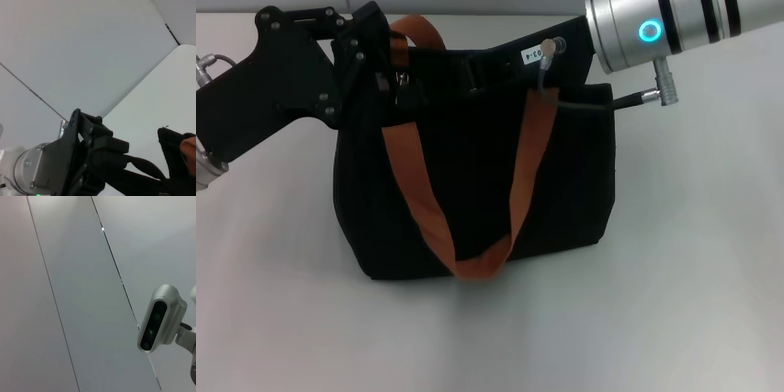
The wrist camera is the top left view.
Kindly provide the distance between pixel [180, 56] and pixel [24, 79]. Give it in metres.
It's about 0.433m.
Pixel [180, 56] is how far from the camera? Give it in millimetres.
Approximately 689mm.
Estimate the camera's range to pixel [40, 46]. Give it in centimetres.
Looks like 65.7cm.
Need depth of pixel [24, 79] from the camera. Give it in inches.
26.5in.
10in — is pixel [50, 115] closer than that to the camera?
no
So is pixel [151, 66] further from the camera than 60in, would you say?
no
